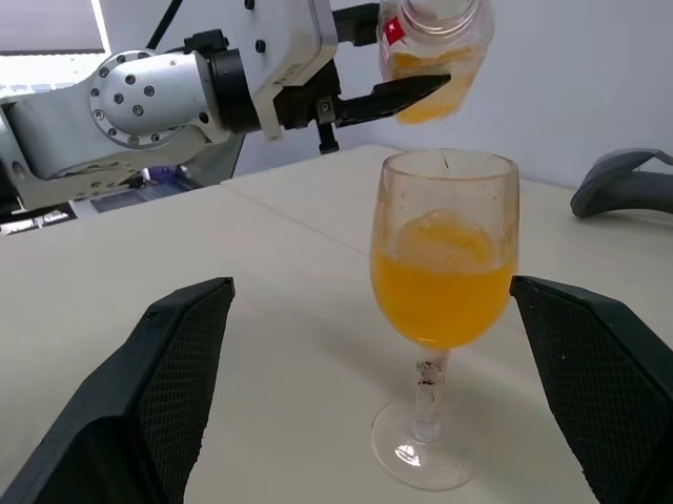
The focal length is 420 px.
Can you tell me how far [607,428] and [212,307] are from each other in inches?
2.98

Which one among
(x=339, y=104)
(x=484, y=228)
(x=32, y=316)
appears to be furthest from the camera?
(x=32, y=316)

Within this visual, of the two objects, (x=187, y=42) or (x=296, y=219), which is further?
(x=296, y=219)

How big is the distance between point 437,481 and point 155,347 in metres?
0.222

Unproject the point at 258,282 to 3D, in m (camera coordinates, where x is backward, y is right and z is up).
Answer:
(-0.434, -0.076, -0.031)

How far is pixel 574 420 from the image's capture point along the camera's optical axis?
0.253 feet

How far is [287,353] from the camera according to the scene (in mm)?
336

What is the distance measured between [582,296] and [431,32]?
0.162 m

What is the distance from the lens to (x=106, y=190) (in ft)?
0.902

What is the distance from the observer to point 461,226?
0.166 m

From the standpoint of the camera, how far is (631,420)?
0.062 meters

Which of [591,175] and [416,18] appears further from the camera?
[591,175]

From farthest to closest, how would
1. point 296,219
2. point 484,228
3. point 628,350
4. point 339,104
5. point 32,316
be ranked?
point 296,219 → point 32,316 → point 339,104 → point 484,228 → point 628,350

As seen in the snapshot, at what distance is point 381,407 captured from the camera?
0.282m

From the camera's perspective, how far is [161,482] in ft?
0.205

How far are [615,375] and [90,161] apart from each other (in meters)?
0.259

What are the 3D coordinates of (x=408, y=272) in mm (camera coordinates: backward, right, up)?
(-177, 33, -8)

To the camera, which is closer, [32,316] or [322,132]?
[322,132]

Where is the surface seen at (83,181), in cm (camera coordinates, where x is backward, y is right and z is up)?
(-25.7, -15.4, 4.5)

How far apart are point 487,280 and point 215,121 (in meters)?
0.169

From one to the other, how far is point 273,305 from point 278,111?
21.7cm

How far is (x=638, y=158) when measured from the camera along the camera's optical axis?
0.478 meters

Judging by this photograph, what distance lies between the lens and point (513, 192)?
20.1 centimetres
